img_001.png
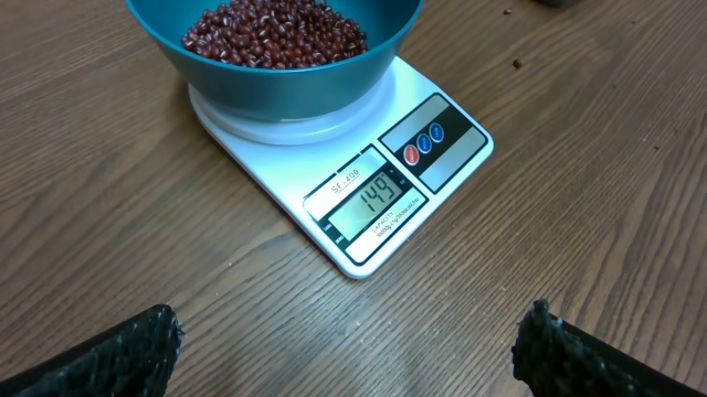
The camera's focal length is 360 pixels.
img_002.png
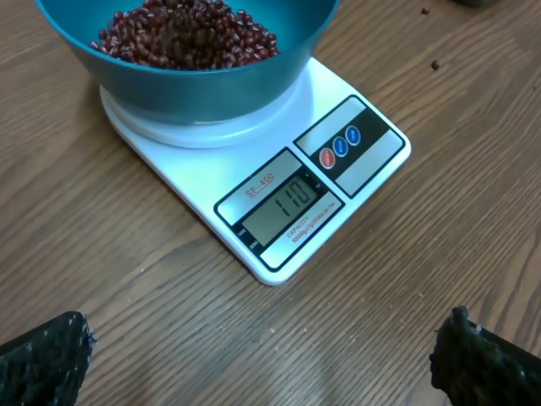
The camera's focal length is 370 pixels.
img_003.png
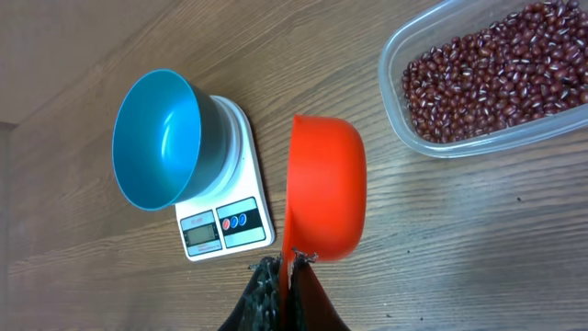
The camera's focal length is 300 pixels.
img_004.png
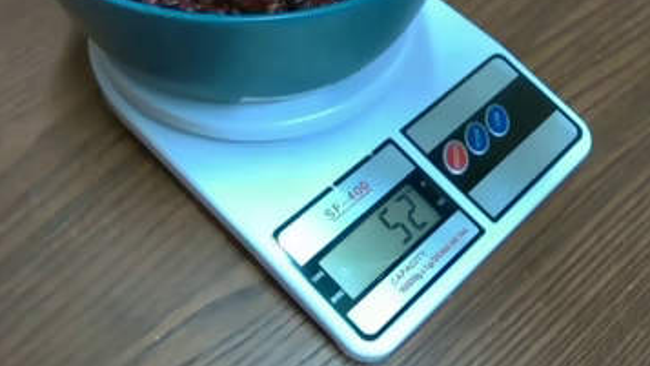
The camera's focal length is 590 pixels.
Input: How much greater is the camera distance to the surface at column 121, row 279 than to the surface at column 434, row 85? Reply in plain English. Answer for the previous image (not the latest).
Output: Around 26.9 cm, I think.
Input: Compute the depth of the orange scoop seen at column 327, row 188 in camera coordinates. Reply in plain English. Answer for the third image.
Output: Its depth is about 9.5 cm.
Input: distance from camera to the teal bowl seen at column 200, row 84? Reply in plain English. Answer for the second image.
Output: Depth: 17.1 cm.
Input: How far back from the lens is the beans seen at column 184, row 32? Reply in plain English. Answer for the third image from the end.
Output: Approximately 24.4 cm.
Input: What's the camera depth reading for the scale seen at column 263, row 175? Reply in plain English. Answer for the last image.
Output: Its depth is about 23.7 cm.
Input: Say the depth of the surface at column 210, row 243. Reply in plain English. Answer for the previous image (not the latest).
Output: About 40.4 cm.
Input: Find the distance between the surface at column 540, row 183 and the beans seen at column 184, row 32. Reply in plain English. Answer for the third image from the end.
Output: The distance is about 28.7 cm.
